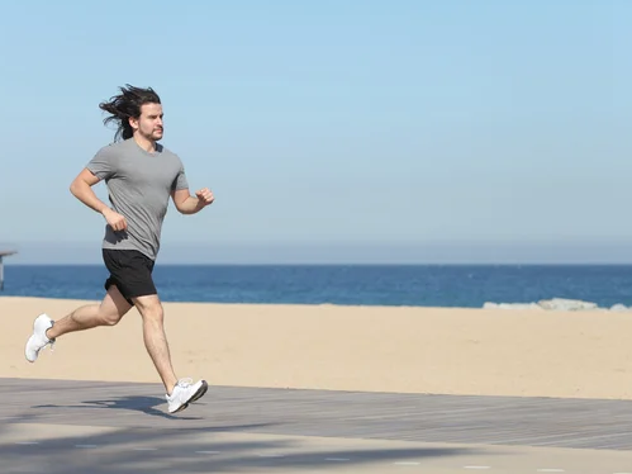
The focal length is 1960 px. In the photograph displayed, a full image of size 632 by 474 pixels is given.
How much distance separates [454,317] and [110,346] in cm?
1390

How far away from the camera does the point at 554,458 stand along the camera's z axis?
28.7ft

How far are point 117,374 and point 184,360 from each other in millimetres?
3756

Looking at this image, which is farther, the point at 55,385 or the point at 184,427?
the point at 55,385

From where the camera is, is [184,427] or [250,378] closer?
[184,427]

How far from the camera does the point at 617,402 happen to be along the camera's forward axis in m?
12.4

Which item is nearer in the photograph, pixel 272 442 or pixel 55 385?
pixel 272 442

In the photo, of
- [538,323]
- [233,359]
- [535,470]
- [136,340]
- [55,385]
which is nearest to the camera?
[535,470]

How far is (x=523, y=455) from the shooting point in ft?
29.0

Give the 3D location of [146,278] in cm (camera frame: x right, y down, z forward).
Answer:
(-98, 24, 1129)

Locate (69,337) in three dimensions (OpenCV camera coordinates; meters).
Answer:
(-3.70, 1.51, 29.35)

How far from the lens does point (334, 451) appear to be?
9027 millimetres

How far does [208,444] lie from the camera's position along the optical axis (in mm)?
9417

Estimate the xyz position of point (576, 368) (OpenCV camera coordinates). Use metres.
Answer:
(3.03, 1.52, 22.79)

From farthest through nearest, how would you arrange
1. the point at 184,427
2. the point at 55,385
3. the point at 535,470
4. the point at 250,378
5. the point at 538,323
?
the point at 538,323
the point at 250,378
the point at 55,385
the point at 184,427
the point at 535,470

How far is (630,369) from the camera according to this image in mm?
22306

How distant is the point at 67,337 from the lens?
29310 millimetres

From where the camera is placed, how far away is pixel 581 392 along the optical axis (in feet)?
58.9

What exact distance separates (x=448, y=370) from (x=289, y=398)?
8.85m

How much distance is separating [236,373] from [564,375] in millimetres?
3587

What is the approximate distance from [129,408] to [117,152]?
1693 mm

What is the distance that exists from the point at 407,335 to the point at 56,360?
9384 millimetres

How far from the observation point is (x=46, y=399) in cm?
1273
